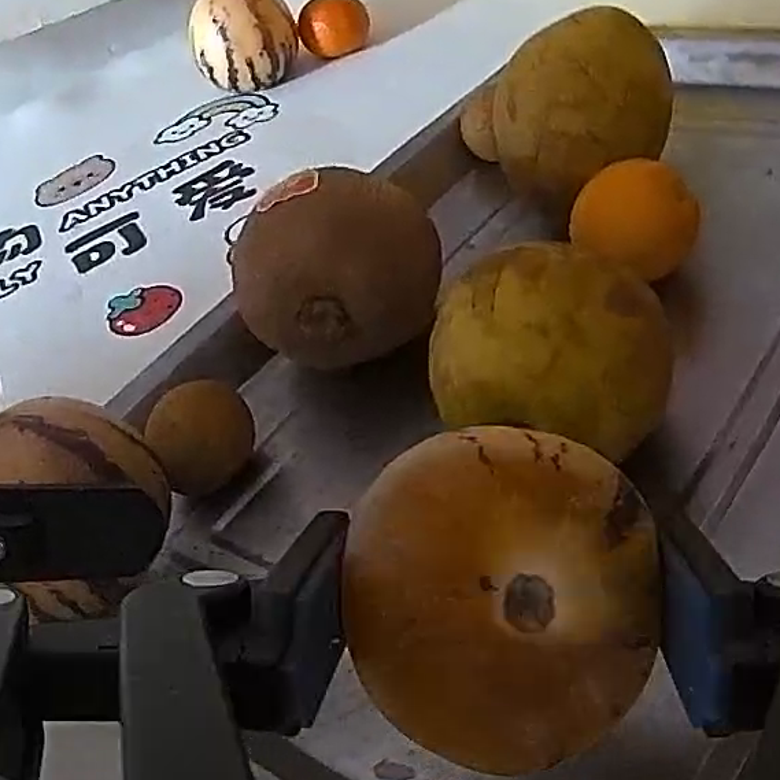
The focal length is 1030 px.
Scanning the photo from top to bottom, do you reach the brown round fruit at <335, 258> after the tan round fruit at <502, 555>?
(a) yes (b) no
(b) no

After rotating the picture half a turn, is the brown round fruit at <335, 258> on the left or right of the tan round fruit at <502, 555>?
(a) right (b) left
(a) right

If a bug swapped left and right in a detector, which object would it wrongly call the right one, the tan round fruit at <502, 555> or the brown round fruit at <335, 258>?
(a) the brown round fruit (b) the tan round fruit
(a) the brown round fruit

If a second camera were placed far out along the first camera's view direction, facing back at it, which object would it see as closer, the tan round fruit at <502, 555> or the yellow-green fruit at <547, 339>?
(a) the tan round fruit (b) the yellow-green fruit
(b) the yellow-green fruit

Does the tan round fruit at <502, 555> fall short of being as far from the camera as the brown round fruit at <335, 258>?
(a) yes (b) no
(a) yes

